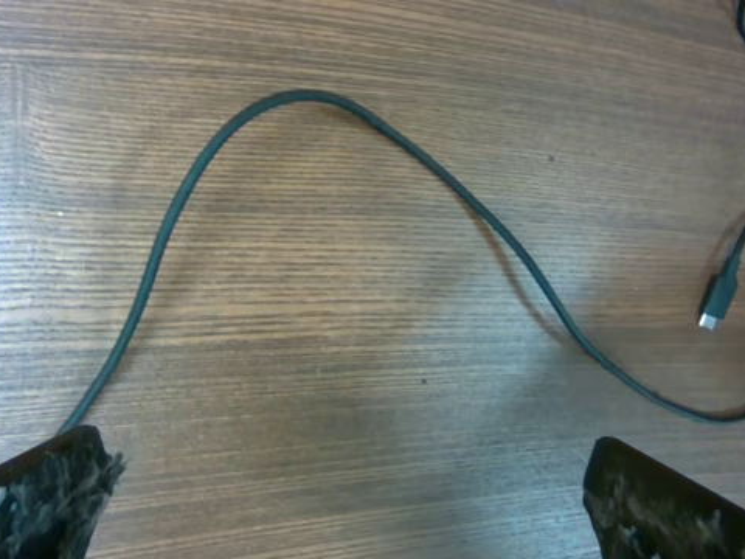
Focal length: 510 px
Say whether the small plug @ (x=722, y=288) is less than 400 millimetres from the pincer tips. Yes.
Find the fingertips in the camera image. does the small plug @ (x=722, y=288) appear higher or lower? Higher.
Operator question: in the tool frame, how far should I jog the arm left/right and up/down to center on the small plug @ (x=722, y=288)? 204 millimetres right / 53 millimetres down.
